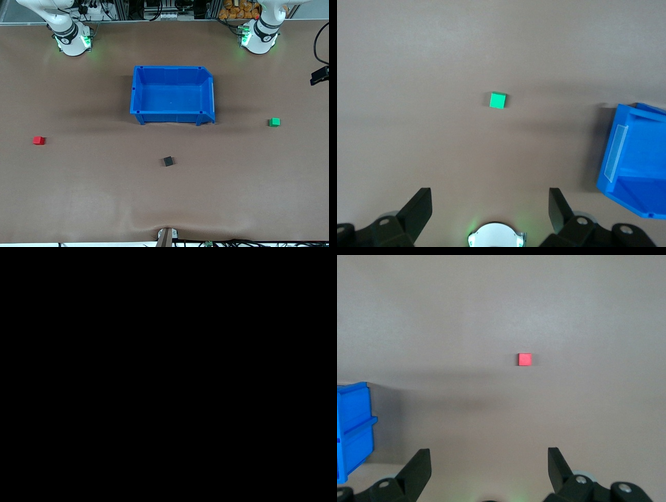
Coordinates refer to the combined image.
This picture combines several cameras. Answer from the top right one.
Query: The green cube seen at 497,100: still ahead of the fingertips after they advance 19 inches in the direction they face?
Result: No.
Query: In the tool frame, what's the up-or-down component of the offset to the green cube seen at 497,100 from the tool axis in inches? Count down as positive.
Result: -3.8
